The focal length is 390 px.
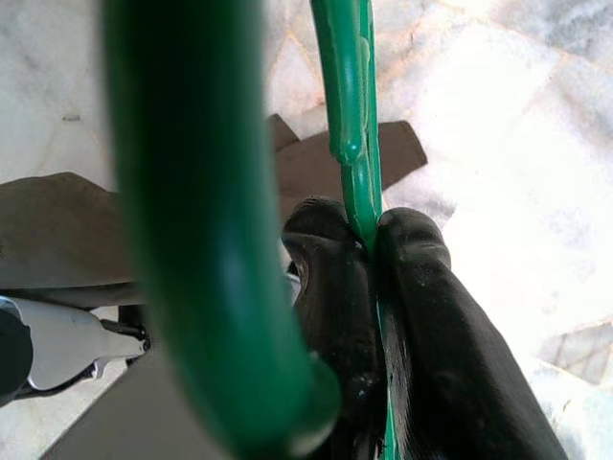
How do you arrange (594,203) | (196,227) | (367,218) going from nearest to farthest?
1. (196,227)
2. (367,218)
3. (594,203)

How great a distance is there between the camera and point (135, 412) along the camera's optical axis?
0.060m

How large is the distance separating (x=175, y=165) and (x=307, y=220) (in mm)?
30

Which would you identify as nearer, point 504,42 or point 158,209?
point 158,209

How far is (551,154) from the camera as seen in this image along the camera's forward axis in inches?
24.09

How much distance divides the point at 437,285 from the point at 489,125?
0.637 metres

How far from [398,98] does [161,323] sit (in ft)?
2.059

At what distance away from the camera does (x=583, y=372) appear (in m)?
0.610

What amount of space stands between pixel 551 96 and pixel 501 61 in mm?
95

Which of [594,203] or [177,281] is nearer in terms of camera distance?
[177,281]

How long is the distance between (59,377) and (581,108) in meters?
0.799

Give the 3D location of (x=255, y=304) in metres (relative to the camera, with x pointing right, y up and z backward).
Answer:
(-0.008, -0.012, -0.063)

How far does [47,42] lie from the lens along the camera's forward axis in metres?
0.677

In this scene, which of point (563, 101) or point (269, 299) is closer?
point (269, 299)

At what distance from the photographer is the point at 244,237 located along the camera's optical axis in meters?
0.064

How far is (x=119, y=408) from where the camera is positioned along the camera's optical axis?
6.1 centimetres

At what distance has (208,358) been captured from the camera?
0.203 ft

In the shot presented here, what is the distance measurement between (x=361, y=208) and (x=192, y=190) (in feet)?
0.123

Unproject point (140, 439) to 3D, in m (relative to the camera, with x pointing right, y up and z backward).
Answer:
(-0.024, -0.031, -0.056)

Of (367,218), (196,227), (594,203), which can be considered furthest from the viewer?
(594,203)

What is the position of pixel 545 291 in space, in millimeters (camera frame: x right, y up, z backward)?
(377, -102, -613)

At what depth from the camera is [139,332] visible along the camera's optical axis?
1.917 ft

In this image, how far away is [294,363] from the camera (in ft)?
0.200
